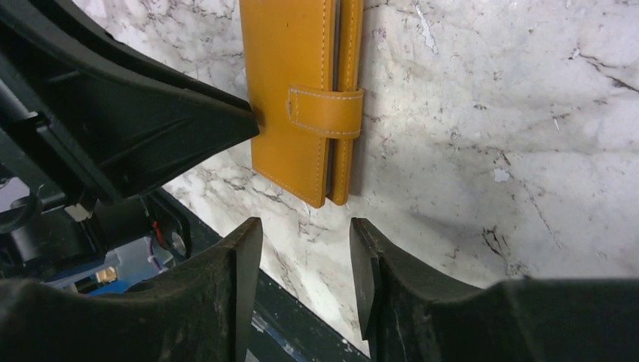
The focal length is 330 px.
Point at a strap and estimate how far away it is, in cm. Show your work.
Pixel: (325, 112)
Opposite edges: (324, 137), (326, 91)
Size in pixels = sqrt((326 - 324)^2 + (137 - 91)^2) = 46 px
Actual size ≈ 2.1 cm
Distance from the camera = focal length * actual size / size in pixels = 330 * 2.1 / 46 = 15.1 cm
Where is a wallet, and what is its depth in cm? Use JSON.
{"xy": [300, 33], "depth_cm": 14.3}
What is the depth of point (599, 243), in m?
0.11
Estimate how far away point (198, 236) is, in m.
0.35
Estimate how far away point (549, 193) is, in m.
0.12
